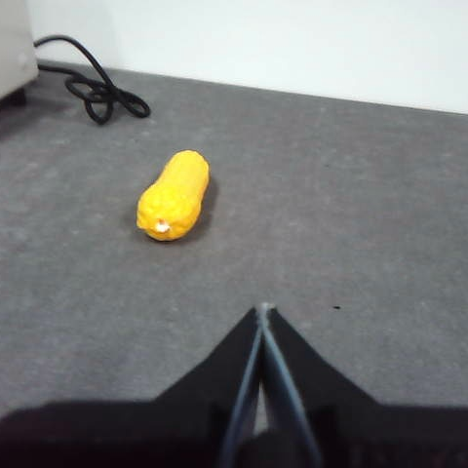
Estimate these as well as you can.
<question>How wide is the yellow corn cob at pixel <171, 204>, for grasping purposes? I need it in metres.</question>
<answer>Something like 0.045 metres.</answer>
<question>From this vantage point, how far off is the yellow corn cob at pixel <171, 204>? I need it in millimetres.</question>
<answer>331 millimetres, roughly.</answer>
